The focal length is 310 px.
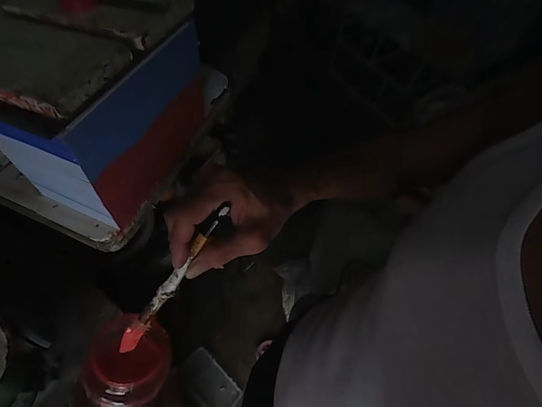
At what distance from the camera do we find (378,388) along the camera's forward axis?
259 millimetres

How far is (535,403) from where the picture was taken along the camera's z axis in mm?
152

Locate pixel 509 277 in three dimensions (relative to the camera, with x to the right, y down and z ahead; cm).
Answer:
(12.8, 4.0, 18.1)

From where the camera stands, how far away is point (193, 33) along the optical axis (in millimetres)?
604

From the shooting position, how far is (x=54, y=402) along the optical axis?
62.7 cm

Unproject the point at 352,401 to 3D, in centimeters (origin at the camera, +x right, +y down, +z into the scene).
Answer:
(7.0, 17.3, 28.8)

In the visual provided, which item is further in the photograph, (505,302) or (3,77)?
(3,77)

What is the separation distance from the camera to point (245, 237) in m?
0.255

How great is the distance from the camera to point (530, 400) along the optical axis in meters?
0.154

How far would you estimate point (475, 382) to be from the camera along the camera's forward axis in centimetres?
17.9

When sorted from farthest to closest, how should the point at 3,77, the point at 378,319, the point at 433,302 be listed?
the point at 3,77
the point at 378,319
the point at 433,302

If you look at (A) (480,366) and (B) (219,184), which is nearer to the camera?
(A) (480,366)

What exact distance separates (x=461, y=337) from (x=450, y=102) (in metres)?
1.512

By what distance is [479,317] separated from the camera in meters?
0.189

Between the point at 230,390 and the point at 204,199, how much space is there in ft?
4.179

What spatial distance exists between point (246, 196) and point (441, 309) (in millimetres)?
155

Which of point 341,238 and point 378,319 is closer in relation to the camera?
point 378,319

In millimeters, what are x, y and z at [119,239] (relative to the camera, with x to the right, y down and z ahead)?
(-315, 74, 626)

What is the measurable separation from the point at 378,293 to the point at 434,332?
0.275ft

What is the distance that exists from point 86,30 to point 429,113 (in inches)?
51.24

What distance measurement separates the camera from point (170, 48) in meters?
0.588

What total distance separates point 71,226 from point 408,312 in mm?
618

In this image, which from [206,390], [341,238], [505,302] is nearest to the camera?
[505,302]
